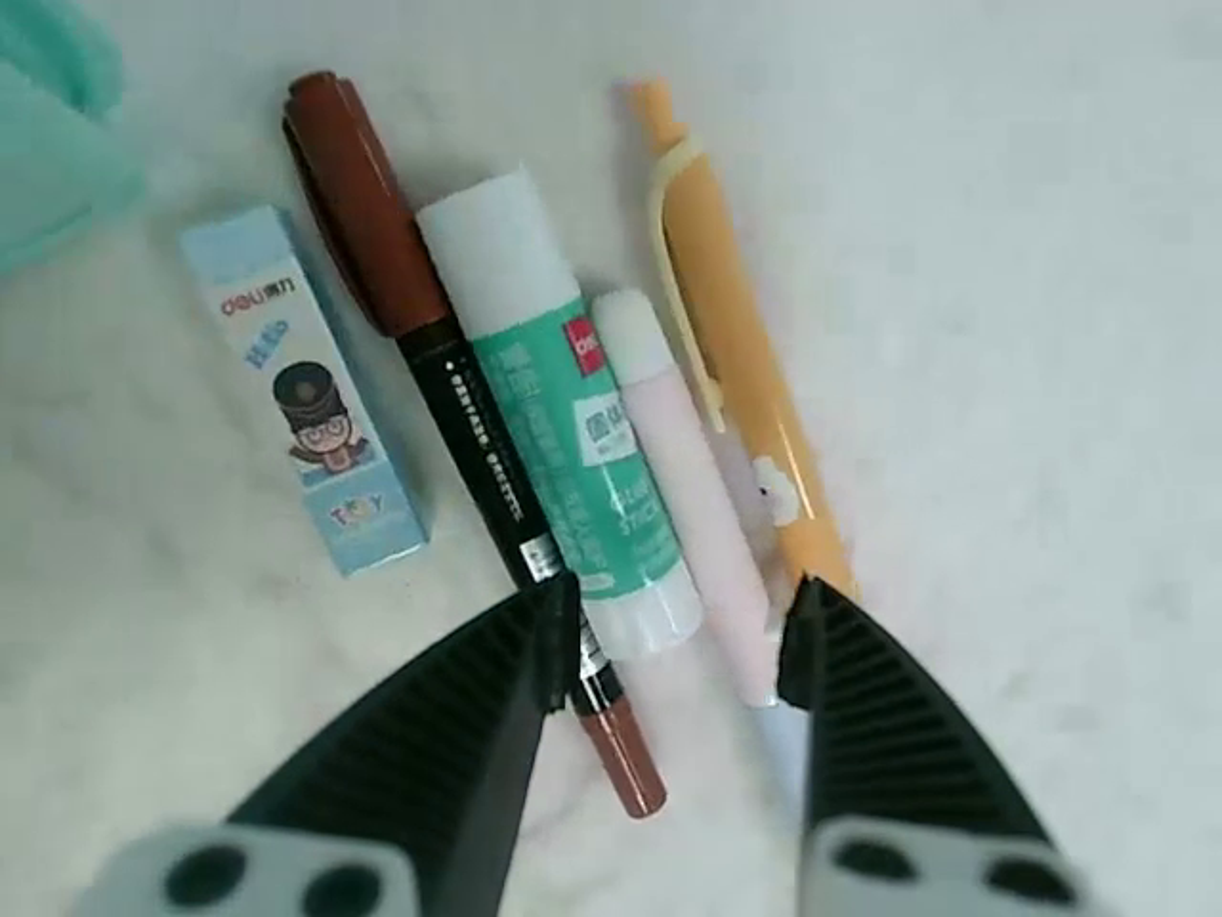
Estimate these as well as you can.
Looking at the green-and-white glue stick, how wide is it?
2.0 cm
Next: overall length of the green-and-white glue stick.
8.7 cm
